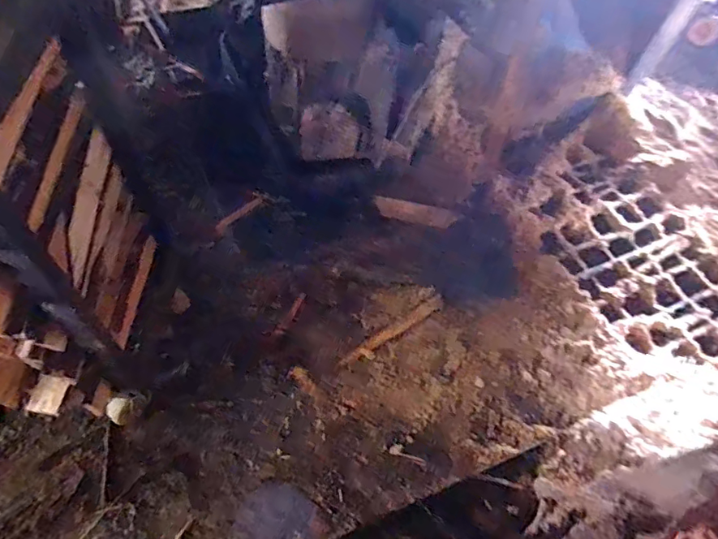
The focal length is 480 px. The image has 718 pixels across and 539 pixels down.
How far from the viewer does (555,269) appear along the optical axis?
157.7cm

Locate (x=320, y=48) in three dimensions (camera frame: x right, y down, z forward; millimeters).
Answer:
(-96, -551, 1190)

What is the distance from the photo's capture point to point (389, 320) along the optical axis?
142.2 centimetres

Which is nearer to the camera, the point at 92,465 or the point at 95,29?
the point at 92,465

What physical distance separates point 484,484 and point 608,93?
4.767 ft

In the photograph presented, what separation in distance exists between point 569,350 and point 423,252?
1.684 feet

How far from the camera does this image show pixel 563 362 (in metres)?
1.424

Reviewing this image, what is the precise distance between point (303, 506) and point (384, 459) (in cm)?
23.3

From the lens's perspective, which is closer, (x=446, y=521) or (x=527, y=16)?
(x=527, y=16)

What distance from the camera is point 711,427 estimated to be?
42.95 inches

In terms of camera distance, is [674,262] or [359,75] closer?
[359,75]

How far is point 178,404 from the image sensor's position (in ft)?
4.001

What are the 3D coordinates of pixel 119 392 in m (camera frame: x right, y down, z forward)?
(-0.596, 0.306, 1.164)

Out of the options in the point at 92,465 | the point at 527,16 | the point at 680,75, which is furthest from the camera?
the point at 680,75

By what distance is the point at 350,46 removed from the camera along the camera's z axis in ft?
3.891

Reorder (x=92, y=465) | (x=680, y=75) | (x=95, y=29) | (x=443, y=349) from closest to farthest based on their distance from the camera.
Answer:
(x=92, y=465) → (x=443, y=349) → (x=95, y=29) → (x=680, y=75)

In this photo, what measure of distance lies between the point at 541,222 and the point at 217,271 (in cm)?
108.1

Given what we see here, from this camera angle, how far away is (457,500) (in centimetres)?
119.1

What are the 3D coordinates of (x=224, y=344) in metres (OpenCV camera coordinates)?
(-0.376, 0.209, 1.318)

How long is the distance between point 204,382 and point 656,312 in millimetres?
1391

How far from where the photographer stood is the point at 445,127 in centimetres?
154.1

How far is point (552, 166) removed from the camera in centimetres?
178.3

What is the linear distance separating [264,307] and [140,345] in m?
0.342
